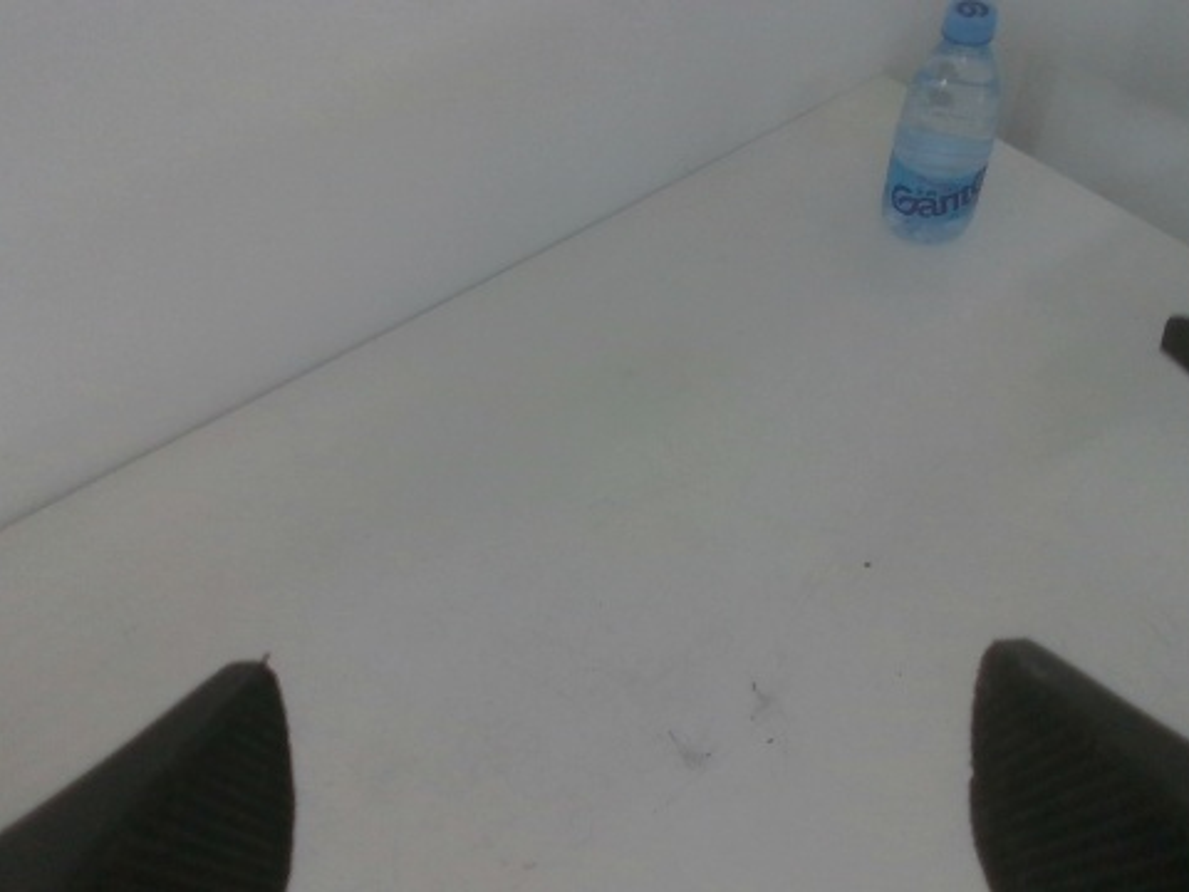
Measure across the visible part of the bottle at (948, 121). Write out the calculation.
True size: about 6.3 cm
Edge pixels: (901, 109), (995, 133)
Size in pixels = sqrt((995 - 901)^2 + (133 - 109)^2) = 97 px
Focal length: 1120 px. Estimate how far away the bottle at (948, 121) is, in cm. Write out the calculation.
Depth = focal length * true size / size in pixels = 1120 * 6.3 / 97 = 72.7 cm
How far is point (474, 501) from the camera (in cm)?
67.7
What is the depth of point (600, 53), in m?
0.746
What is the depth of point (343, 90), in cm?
64.2
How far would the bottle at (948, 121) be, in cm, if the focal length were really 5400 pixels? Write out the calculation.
Depth = focal length * true size / size in pixels = 5400 * 6.3 / 97 = 350.7 cm
